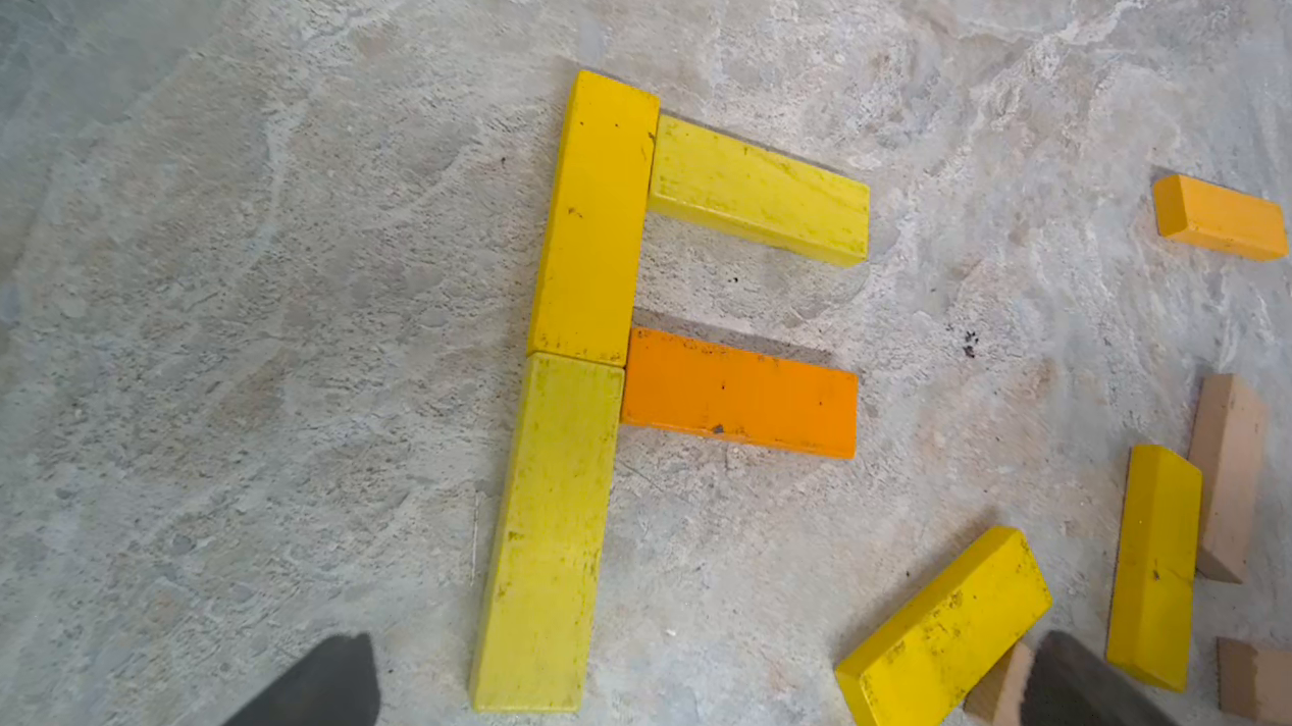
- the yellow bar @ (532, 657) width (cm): 2.8
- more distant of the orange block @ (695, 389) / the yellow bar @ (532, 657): orange block
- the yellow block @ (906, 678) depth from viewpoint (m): 0.221
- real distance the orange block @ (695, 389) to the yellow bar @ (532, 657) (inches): 3.2
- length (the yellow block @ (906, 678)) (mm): 87
